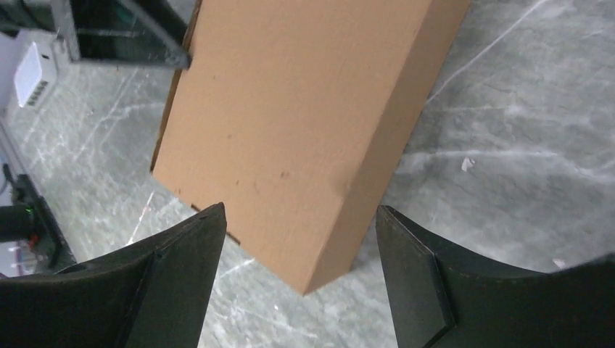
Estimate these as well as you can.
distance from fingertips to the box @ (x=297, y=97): 86 mm
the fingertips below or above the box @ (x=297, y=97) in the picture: below
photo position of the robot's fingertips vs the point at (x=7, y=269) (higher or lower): higher
